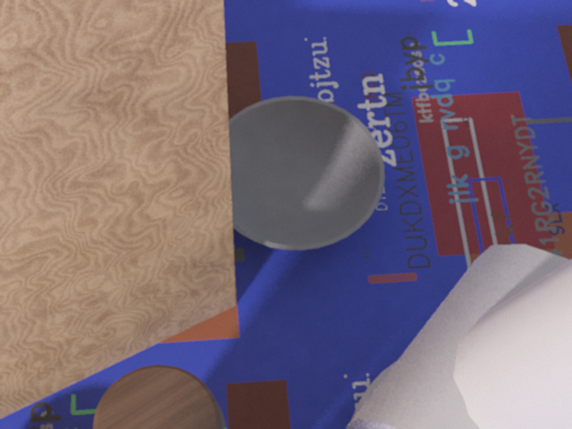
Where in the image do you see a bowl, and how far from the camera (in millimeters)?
(301, 172), 721 millimeters

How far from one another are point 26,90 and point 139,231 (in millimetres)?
146

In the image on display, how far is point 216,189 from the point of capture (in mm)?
540

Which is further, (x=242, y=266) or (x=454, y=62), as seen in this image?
(x=454, y=62)

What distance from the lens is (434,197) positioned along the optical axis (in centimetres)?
71.9

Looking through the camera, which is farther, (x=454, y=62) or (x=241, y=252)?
(x=454, y=62)

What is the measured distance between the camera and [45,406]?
2.107 feet

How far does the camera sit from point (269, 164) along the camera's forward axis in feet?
2.374

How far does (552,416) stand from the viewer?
39.9cm

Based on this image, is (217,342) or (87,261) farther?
(217,342)

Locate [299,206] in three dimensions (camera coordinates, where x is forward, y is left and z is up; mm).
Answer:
(708, -9, 5)

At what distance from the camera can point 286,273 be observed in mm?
689

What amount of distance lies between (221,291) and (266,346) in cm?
4.8

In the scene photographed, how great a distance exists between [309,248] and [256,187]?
0.240 ft

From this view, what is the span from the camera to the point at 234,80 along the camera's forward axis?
2.497 ft

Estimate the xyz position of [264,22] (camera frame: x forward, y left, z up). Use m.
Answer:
(0.787, 0.016, 0.142)

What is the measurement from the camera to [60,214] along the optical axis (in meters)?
0.486

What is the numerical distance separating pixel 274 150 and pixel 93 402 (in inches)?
8.21
